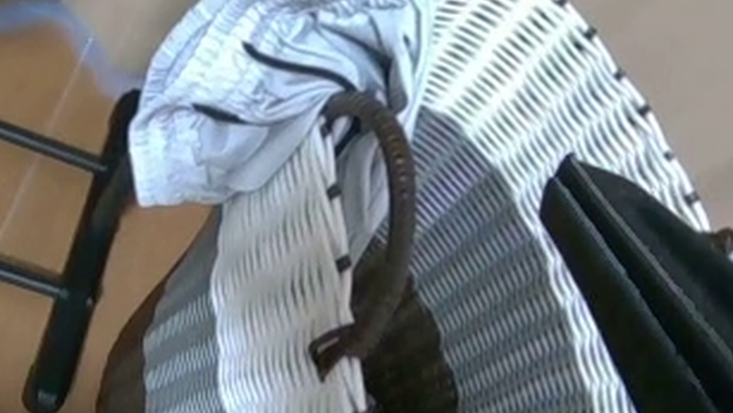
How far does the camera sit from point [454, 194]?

76.8 centimeters

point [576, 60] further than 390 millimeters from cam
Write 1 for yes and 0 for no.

1

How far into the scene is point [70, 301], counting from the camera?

74.4 centimeters

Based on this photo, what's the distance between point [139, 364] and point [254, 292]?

22.9 centimeters

